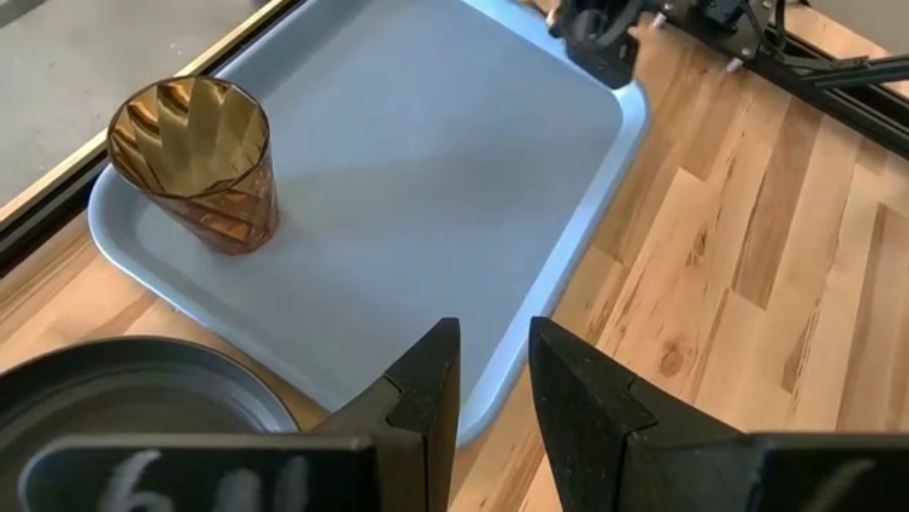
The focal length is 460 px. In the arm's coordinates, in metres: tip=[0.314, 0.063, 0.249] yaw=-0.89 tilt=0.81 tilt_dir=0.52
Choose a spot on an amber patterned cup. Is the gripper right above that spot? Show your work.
Amber patterned cup: pixel (188, 132)
Where the gripper would land: (414, 435)
Gap right in the image ≈ -0.169 m
Gap up in the image ≈ 0.182 m
Image right, in the arm's axes = (cos(yaw), sin(yaw)) = (cos(-0.89), sin(-0.89)) = (0.629, -0.777)
Image up, in the arm's axes = (-sin(yaw), cos(yaw)) = (0.777, 0.629)
Move = gap right × image right + gap up × image up = -0.169 × (0.629, -0.777) + 0.182 × (0.777, 0.629) = (0.035, 0.246) m
New position = tip + move = (0.314, 0.063) + (0.035, 0.246) = (0.349, 0.309) m
Distance to move = √(0.035² + 0.246²) = 0.248 m
Lined up (within 0.02 m)? 0.248 ≥ 0.02, so no
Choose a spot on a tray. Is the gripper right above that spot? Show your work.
Tray: pixel (456, 144)
Where the gripper would land: (414, 435)
Gap right in the image ≈ 0.028 m
Gap up in the image ≈ 0.264 m
Image right, in the arm's axes = (cos(yaw), sin(yaw)) = (cos(-0.89), sin(-0.89)) = (0.629, -0.777)
Image up, in the arm's axes = (-sin(yaw), cos(yaw)) = (0.777, 0.629)
Move = gap right × image right + gap up × image up = 0.028 × (0.629, -0.777) + 0.264 × (0.777, 0.629) = (0.223, 0.144) m
New position = tip + move = (0.314, 0.063) + (0.223, 0.144) = (0.537, 0.207) m
Distance to move = √(0.223² + 0.144²) = 0.265 m
Lined up (within 0.02 m)? 0.265 ≥ 0.02, so no
